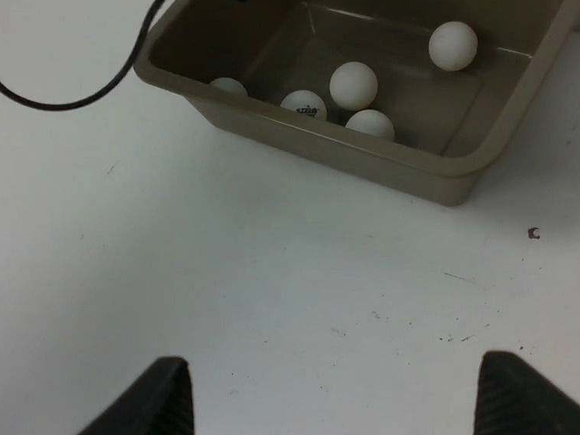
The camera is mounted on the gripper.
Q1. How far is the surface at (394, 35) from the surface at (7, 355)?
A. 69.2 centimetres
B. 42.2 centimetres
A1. B

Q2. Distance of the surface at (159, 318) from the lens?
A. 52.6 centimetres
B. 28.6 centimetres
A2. A

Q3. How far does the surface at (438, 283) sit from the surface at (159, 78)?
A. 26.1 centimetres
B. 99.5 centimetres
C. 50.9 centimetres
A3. A

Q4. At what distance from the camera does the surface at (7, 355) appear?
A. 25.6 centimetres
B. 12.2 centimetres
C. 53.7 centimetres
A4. C

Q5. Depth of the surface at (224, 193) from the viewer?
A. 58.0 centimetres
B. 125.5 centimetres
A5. A

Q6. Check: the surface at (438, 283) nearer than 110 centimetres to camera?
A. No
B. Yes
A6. B

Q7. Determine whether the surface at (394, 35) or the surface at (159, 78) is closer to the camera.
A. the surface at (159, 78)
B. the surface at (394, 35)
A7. A

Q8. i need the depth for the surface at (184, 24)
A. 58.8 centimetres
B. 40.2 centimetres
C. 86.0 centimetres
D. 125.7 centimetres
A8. A

